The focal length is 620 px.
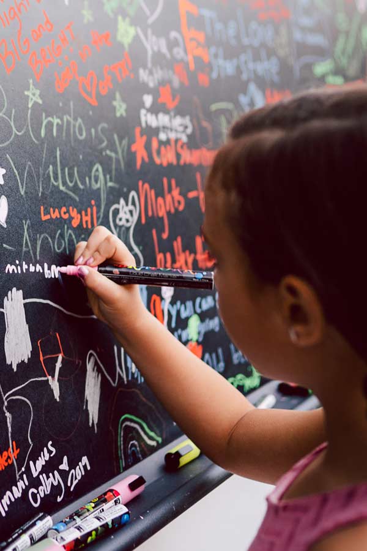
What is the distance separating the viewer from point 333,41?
149cm

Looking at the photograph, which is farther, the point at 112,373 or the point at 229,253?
the point at 112,373

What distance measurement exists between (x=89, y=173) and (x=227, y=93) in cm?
42

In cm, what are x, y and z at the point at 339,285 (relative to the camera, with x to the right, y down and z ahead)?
(10, 1, 41)

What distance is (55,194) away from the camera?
746mm

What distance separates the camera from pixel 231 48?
1122 mm

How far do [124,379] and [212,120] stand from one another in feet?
1.59

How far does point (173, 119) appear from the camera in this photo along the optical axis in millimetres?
977

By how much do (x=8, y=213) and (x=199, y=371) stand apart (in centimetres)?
32

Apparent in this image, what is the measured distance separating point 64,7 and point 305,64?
743mm

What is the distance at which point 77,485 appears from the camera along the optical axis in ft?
2.55

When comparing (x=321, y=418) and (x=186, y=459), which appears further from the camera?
(x=186, y=459)

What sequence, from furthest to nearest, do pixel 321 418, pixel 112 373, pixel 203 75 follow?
pixel 203 75
pixel 112 373
pixel 321 418

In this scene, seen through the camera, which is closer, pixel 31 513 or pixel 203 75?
pixel 31 513

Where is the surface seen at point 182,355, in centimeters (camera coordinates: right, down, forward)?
(0, 11, 82)

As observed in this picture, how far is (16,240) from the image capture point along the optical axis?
70 centimetres

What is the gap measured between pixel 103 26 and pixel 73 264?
1.07 feet

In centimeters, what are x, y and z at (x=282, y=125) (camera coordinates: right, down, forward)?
(7, -11, 44)

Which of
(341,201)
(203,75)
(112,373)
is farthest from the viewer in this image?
(203,75)

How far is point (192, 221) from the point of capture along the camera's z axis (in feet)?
3.36

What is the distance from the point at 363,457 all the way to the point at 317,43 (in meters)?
1.16

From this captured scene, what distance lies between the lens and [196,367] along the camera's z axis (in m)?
0.82

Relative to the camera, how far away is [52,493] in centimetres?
74
